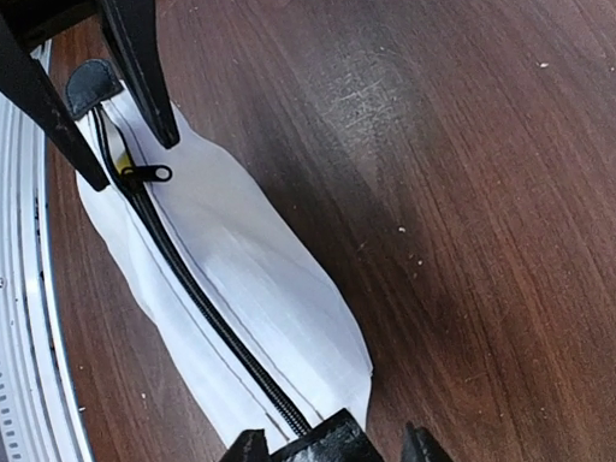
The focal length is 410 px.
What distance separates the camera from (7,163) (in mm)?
360

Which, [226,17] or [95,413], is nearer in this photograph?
[95,413]

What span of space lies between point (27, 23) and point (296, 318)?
0.463 ft

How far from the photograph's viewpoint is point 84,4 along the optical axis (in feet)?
0.404

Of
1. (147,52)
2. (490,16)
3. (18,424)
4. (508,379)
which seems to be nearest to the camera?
(147,52)

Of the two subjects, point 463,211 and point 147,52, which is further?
point 463,211

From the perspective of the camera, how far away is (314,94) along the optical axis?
0.269 m

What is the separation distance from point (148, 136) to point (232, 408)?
0.116m

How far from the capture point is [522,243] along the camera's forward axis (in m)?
0.208

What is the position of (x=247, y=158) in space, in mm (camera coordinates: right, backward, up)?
(-41, -271, 49)

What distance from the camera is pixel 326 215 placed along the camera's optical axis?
0.805 feet

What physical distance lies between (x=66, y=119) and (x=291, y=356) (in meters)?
0.104

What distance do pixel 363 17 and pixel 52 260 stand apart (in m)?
0.323

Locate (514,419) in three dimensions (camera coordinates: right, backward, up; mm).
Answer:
(112, -187, -104)

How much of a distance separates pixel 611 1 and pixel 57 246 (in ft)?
1.643

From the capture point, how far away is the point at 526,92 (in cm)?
22.7

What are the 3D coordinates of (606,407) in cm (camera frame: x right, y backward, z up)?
(16.7, -17.1, -10.0)

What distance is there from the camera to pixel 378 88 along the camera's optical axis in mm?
256

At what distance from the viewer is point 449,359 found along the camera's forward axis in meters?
0.206

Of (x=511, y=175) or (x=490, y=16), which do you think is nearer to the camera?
(x=511, y=175)

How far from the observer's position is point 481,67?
23.9cm

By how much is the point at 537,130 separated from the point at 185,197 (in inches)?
8.09

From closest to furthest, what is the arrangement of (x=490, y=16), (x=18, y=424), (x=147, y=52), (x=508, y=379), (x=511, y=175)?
(x=147, y=52) < (x=508, y=379) < (x=511, y=175) < (x=490, y=16) < (x=18, y=424)
